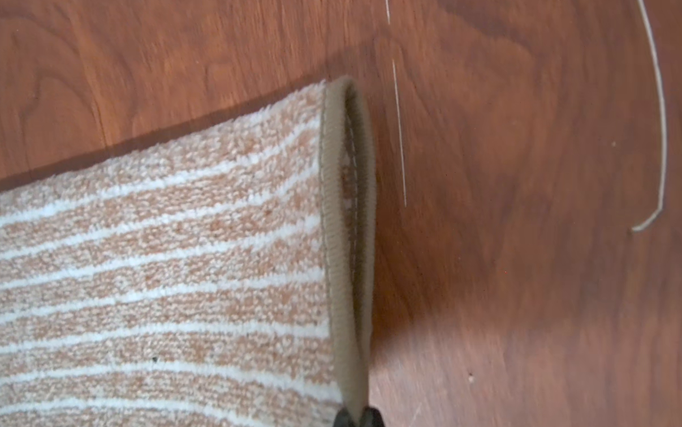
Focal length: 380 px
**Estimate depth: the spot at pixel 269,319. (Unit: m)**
That's 0.137 m.

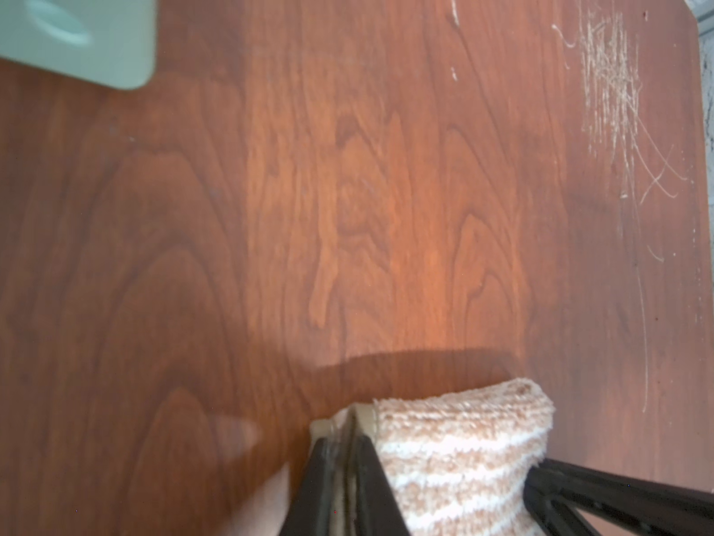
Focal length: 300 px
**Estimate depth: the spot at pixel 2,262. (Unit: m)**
That's 0.066 m.

